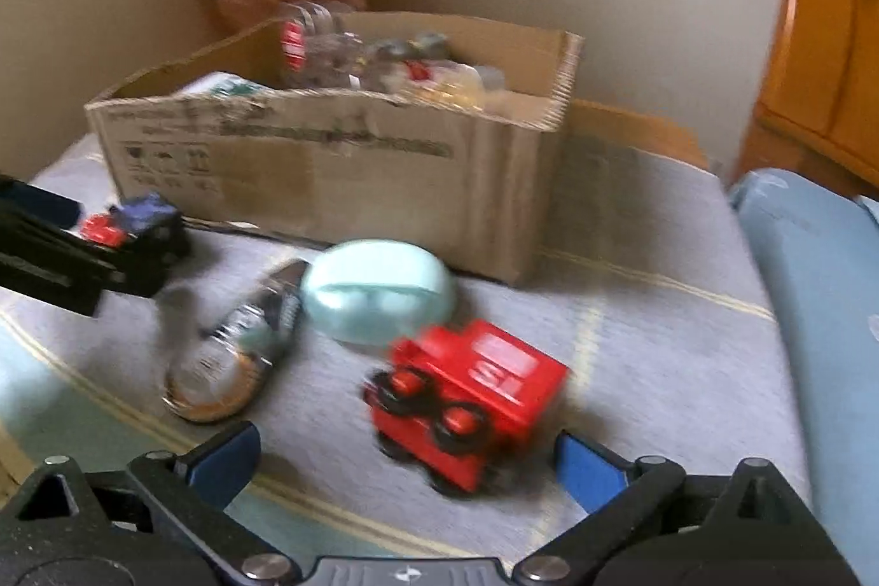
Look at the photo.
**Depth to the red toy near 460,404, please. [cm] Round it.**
13 centimetres.

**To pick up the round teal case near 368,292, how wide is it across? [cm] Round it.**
6 centimetres.

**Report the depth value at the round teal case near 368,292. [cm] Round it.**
18 centimetres.

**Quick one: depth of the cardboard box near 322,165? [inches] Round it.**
8 inches.

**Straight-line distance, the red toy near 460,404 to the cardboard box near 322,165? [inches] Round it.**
5 inches.

